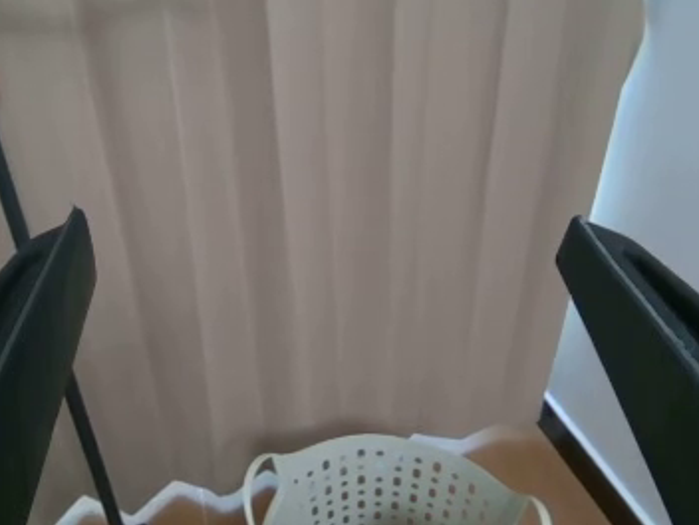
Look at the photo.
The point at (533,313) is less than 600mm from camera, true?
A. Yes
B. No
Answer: B
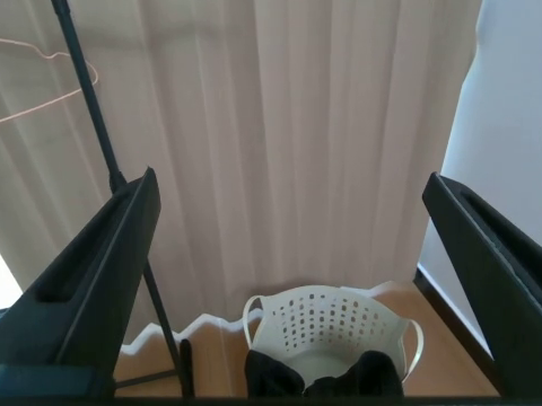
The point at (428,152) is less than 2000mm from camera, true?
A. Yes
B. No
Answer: A
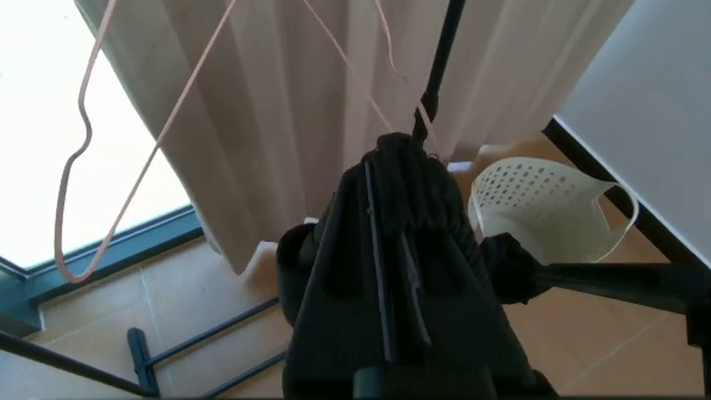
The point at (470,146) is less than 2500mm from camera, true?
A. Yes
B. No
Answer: A
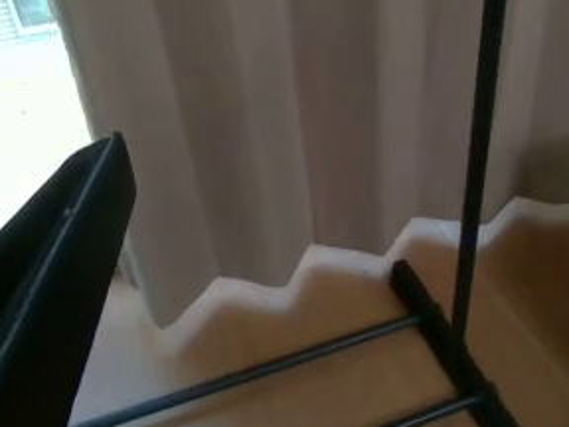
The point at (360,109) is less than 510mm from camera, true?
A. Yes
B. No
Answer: B
